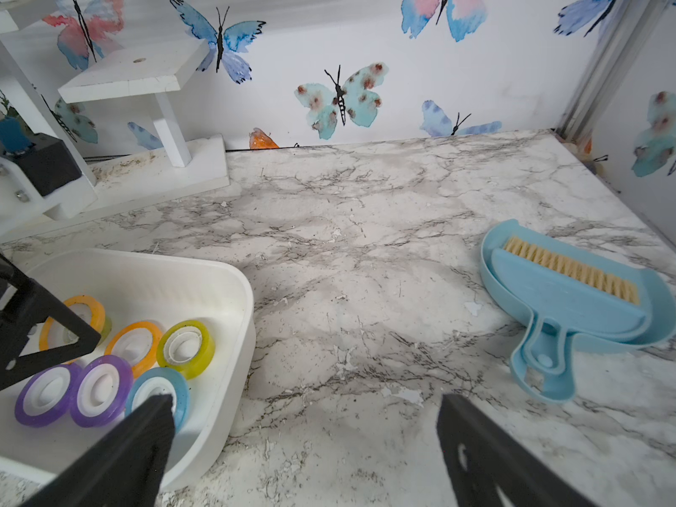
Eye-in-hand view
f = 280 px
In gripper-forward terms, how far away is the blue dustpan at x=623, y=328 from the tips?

about 0.117 metres

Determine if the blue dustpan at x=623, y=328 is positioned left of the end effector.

no

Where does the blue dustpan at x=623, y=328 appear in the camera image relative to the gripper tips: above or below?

above

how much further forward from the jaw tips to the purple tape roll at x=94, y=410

about 0.096 metres

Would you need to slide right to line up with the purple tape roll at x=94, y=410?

no

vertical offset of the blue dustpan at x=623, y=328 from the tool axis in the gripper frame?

down by 0.065 metres

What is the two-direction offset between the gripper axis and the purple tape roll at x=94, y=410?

left by 0.176 metres, down by 0.134 metres

